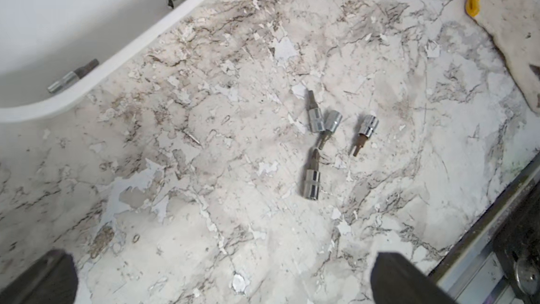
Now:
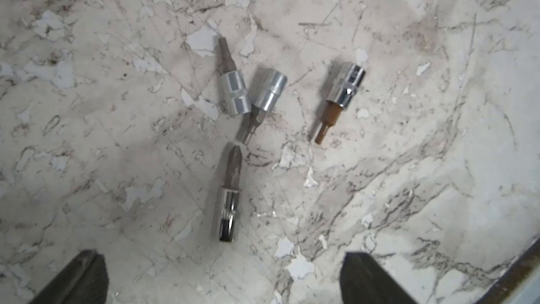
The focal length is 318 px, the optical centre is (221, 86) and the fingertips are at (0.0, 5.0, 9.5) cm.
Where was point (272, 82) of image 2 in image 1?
[335, 117]
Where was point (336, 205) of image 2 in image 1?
[362, 194]
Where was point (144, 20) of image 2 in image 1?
[272, 74]
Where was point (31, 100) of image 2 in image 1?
[216, 104]
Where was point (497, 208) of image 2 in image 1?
[441, 213]
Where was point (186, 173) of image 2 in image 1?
[289, 160]
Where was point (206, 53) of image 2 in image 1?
[300, 97]
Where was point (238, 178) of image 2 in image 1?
[318, 166]
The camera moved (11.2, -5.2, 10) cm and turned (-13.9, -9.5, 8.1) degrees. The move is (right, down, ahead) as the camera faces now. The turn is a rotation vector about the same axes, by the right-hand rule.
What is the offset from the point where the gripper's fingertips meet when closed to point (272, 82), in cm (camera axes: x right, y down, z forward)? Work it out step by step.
Same point in image 1: (335, 117)
Lens distortion: small
With the camera's turn undone = (335, 117) rotated by (13.9, 9.5, -8.1) degrees = (399, 17)
Parallax in x = 399 - 272 = 127 px
Pixels from centre = 399 - 221 = 178 px
Depth = (focal length * move right - pixels from centre * move ahead) / parallax = (318 * 11.2 - 178 * 10) / 127 = (3561.6 - 1780) / 127 = 1781.6 / 127 = 14.0 cm
Right of the camera = (x - centre x) * depth / focal length = (272 - 221) * 14.0 / 318 = 2.2 cm
Down from the camera = (y - centre y) * depth / focal length = (82 - 86) * 14.0 / 318 = -0.2 cm
From the fingertips = (right, down, depth) - fingertips = (2.2, -0.2, 14.0) - (0.0, 5.0, 9.5) = (2.2, -5.2, 4.5) cm
Between the fingers? no
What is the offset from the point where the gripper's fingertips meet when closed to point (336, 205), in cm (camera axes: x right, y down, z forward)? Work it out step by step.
Same point in image 1: (362, 194)
Lens distortion: small
With the camera's turn undone = (362, 194) rotated by (13.9, 9.5, -8.1) degrees = (432, 94)
Parallax in y = 94 - 205 = -111 px
Pixels from centre = 94 - 86 = 8 px
Depth = (focal length * move down - pixels from centre * move ahead) / parallax = (318 * (-5.2) - 8 * 10) / (-111) = (-1653.6 - 80) / (-111) = -1733.6 / (-111) = 15.6 cm
Right of the camera ~ 5.6 cm
Down from the camera ~ 5.5 cm
From the fingertips = (right, down, depth) - fingertips = (5.6, 5.5, 15.6) - (0.0, 5.0, 9.5) = (5.6, 0.5, 6.1) cm
Between the fingers? no
